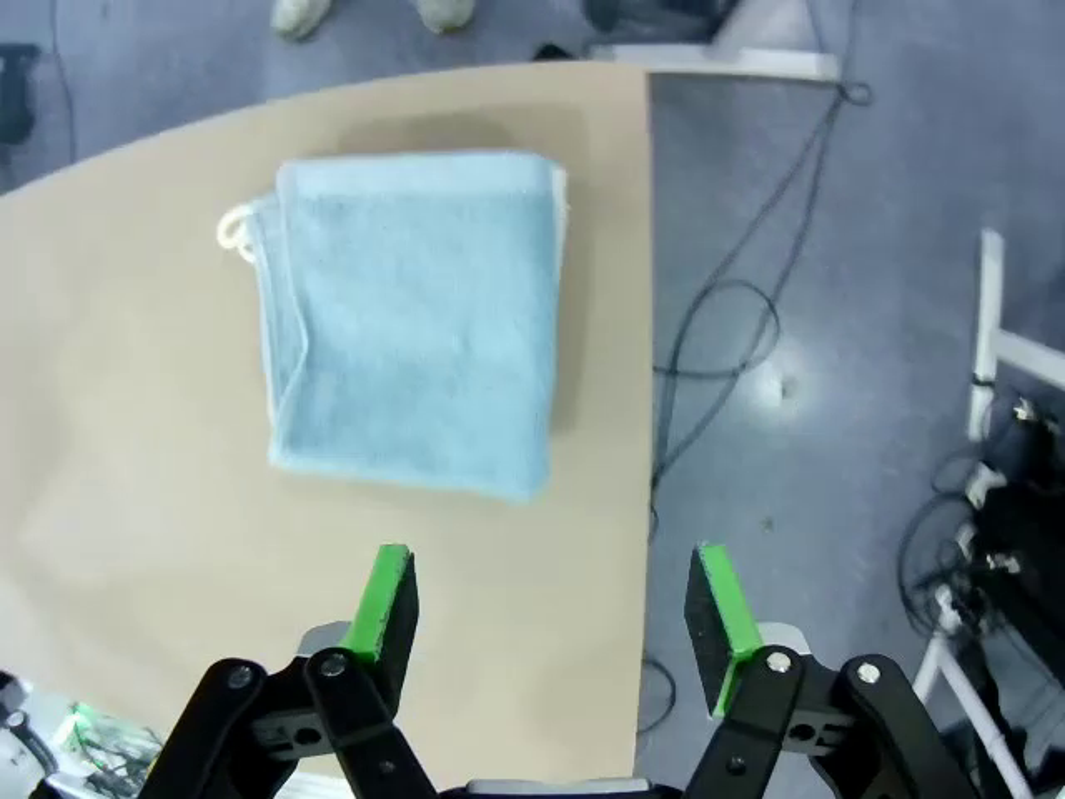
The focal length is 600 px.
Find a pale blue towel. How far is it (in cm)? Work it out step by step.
Pixel: (416, 320)
Edge pixels: (405, 153), (405, 485)
Span in pixels = 485 - 153 = 332 px
Real span ≈ 17.9 cm
Distance = focal length × real span / span in pixels = 600 × 17.9 / 332 = 32.3 cm
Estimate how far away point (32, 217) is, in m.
0.368
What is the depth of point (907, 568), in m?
1.342
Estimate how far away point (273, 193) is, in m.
0.330
